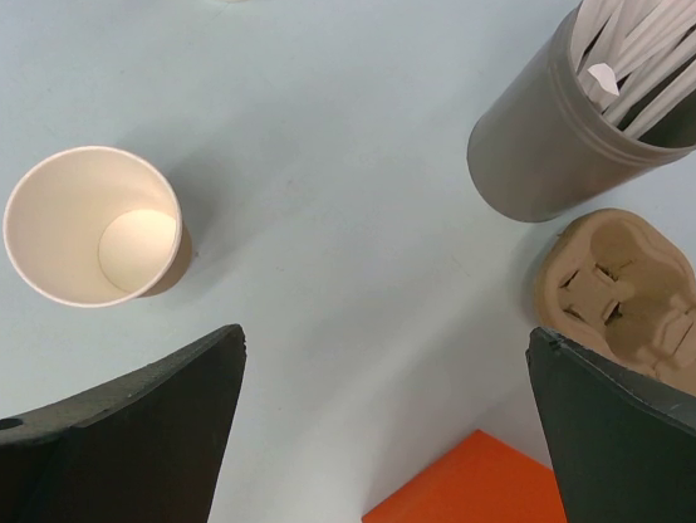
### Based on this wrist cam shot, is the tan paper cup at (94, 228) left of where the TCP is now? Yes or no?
yes

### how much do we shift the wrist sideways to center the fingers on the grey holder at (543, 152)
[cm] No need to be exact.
It's 10 cm to the right.

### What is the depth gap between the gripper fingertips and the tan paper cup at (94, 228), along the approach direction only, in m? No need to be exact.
The tan paper cup at (94, 228) is 0.15 m ahead.

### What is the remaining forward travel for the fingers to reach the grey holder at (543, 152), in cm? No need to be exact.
The grey holder at (543, 152) is 17 cm ahead.

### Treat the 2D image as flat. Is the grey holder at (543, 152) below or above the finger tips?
The grey holder at (543, 152) appears above the finger tips in the 2D image.

